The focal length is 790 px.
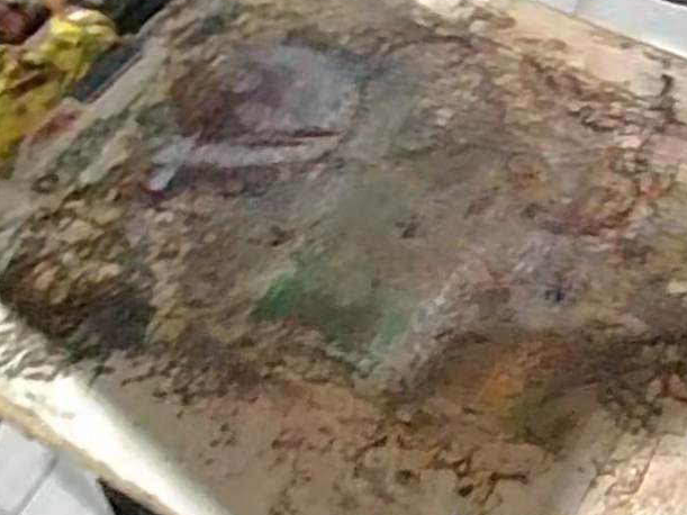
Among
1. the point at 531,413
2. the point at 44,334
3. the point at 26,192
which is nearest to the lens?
the point at 531,413

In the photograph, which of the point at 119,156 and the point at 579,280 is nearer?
the point at 579,280

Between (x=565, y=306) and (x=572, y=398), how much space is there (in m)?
0.082

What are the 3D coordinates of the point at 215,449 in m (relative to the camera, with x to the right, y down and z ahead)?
(-0.093, 0.143, 0.600)

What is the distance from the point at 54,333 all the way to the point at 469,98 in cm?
41.4

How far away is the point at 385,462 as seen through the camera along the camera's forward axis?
57.3cm

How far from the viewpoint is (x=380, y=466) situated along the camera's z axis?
0.573 meters

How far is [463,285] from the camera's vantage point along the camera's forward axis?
25.46 inches

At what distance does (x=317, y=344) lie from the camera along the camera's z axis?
2.092ft

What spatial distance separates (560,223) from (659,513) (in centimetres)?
26.3

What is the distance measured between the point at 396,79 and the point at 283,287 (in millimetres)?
248

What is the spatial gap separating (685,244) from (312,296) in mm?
317

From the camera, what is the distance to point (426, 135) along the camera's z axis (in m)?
0.744

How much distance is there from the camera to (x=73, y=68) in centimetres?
85.0

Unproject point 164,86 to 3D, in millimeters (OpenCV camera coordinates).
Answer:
(-160, -156, 816)

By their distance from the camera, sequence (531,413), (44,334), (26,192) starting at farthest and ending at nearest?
(26,192) > (44,334) > (531,413)

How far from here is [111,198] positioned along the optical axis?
0.750 m

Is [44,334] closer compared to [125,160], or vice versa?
[44,334]

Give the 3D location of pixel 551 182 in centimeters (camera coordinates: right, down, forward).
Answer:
(18.5, -6.7, 69.5)

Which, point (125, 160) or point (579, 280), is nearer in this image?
point (579, 280)

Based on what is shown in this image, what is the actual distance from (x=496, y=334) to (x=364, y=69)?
0.317 m

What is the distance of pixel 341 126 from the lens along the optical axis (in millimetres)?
761

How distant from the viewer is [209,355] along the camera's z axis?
0.646 m
